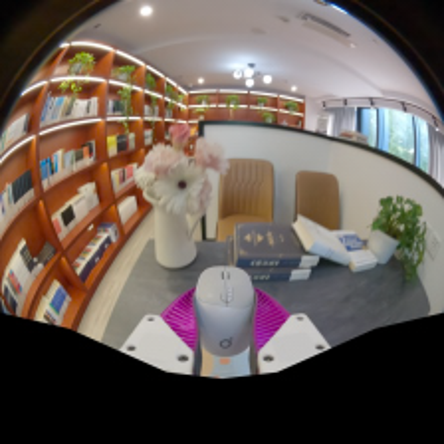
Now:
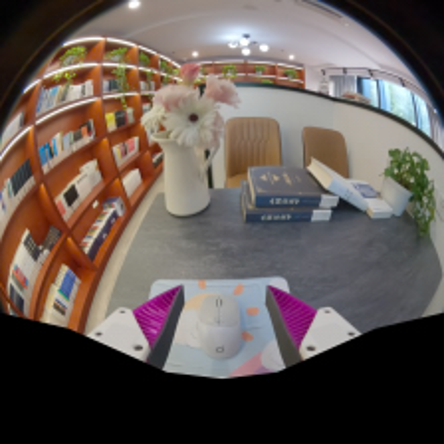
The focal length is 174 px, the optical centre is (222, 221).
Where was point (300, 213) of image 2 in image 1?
[279, 273]
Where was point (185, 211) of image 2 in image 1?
[173, 263]
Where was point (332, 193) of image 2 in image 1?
[312, 253]
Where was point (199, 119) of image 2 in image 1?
[187, 187]
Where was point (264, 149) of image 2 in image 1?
[257, 192]
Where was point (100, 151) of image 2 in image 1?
[99, 175]
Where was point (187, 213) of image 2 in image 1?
[175, 265]
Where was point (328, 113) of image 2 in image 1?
[323, 154]
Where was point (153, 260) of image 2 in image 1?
[142, 308]
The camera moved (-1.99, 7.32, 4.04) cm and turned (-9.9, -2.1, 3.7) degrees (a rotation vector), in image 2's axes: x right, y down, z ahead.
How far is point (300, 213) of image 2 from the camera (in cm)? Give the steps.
Same point in image 1: (279, 273)
Lens distortion: too large to triangulate
Depth by eye: about 39.7 cm
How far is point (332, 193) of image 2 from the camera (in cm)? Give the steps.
Same point in image 1: (312, 253)
Lens distortion: too large to triangulate
Depth by eye: about 39.5 cm
